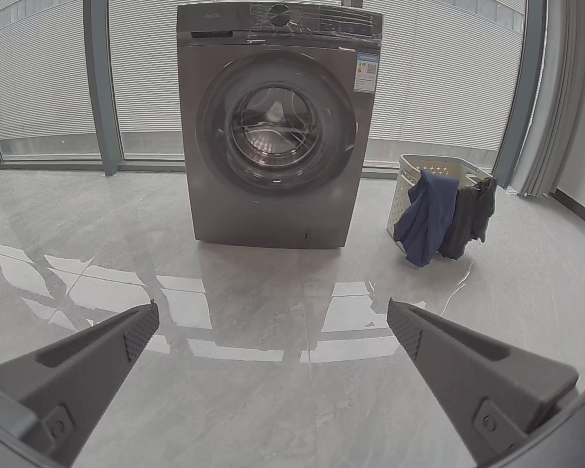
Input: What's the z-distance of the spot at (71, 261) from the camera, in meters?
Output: Roughly 0.755 m.
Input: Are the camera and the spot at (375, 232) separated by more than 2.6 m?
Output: No
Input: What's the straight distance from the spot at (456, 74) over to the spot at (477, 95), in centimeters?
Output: ~25.3 cm
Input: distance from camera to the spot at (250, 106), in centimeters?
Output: Depth: 63.9 cm.
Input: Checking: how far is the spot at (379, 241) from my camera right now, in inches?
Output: Looks like 41.5 in.
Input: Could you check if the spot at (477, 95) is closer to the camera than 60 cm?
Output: No
